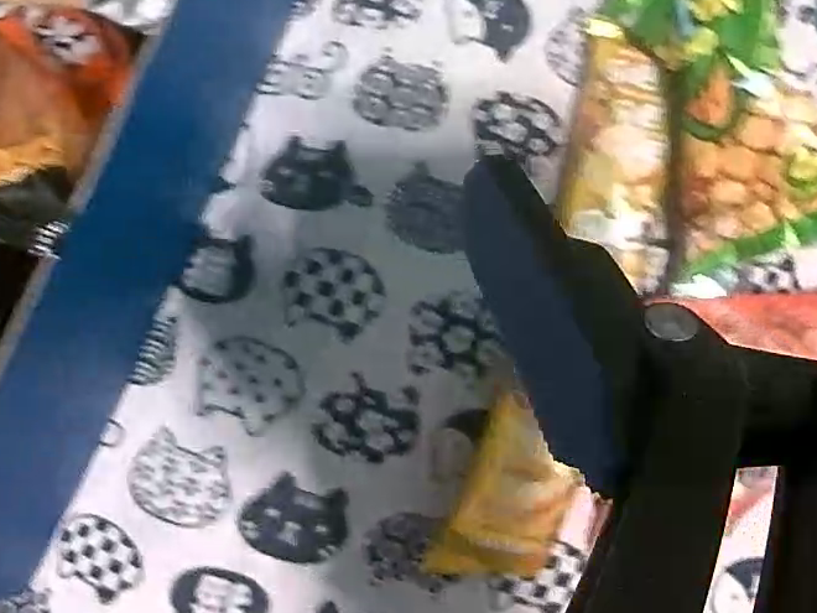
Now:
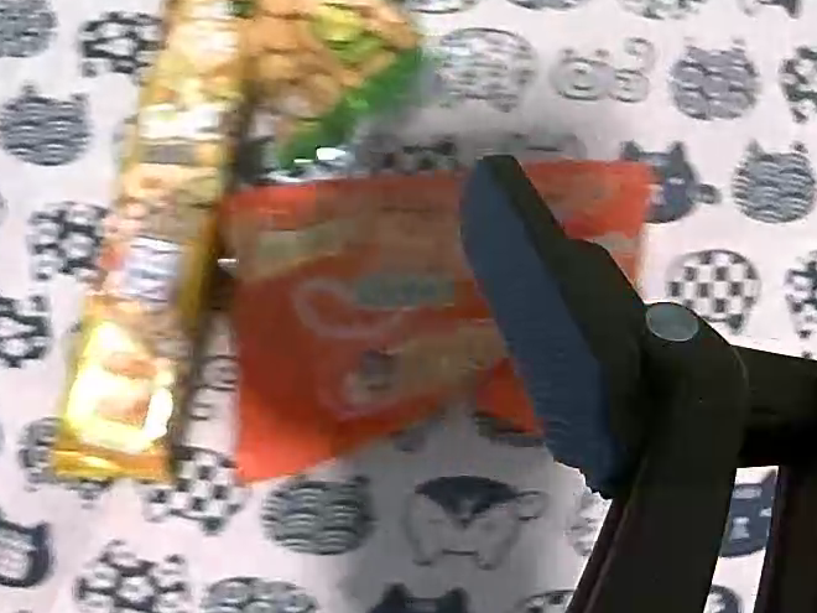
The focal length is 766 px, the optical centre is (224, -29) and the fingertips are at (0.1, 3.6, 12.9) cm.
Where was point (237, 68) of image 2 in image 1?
[659, 180]
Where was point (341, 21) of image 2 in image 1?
[809, 163]
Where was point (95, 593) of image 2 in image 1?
out of view
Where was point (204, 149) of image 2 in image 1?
[628, 258]
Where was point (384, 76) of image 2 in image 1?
out of view
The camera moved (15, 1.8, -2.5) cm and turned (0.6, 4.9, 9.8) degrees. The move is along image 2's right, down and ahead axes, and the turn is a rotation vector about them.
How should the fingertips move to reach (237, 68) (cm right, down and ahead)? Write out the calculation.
Same point in image 1: (659, 180)
Lens distortion: too large to triangulate
Depth ≈ 28.7 cm
Right of the camera = (x - centre x) * depth / focal length = (237 - 224) * 28.7 / 766 = 0.5 cm
Down from the camera = (y - centre y) * depth / focal length = (68 - (-29)) * 28.7 / 766 = 3.6 cm
Offset = (right, down, depth) - fingertips = (0.5, 3.6, 28.7) - (0.1, 3.6, 12.9) = (0.4, 0.0, 15.8) cm
Between the fingers? no
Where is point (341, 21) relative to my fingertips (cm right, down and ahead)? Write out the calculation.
Same point in image 1: (809, 163)
Lens distortion: too large to triangulate
Depth ≈ 23.5 cm
Right of the camera = (x - centre x) * depth / focal length = (341 - 224) * 23.5 / 766 = 3.6 cm
Down from the camera = (y - centre y) * depth / focal length = (21 - (-29)) * 23.5 / 766 = 1.5 cm
Offset = (right, down, depth) - fingertips = (3.6, 1.5, 23.5) - (0.1, 3.6, 12.9) = (3.5, -2.1, 10.6) cm
Between the fingers? no
